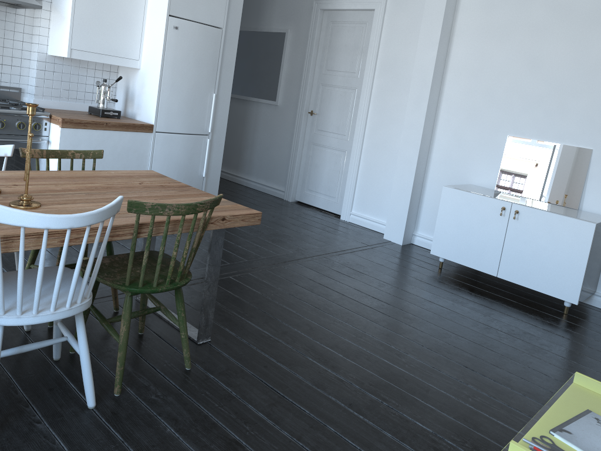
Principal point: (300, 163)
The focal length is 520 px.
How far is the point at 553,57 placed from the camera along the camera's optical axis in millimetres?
4397

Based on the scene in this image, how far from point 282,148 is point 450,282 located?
9.84 ft

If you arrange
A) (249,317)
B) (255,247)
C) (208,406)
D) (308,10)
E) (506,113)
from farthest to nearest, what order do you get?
(308,10) → (506,113) → (255,247) → (249,317) → (208,406)

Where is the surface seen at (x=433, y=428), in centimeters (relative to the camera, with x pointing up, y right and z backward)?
(-113, 57, -220)

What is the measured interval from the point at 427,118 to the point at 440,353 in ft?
8.60

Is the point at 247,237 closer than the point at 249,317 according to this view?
No

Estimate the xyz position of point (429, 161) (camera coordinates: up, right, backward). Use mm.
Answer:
(21, 1295, -5172)

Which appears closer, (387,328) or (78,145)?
(387,328)

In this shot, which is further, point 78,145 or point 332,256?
point 332,256

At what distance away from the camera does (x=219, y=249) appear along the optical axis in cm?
259

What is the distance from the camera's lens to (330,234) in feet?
17.0

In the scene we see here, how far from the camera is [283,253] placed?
4300 millimetres

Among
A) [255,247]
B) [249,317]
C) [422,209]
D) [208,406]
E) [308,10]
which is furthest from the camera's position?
[308,10]

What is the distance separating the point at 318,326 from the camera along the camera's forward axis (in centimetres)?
303

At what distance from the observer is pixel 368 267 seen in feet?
14.1

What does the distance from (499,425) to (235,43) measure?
3.87 metres

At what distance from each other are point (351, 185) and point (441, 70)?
159cm

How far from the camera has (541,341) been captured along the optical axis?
10.9 ft

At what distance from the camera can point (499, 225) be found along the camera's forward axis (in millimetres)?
4137

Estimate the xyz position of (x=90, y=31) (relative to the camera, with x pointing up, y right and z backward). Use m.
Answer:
(1.08, -1.71, -4.21)

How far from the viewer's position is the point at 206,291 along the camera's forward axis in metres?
2.59

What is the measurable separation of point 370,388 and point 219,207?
3.68ft

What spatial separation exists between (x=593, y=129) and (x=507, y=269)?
1.34m
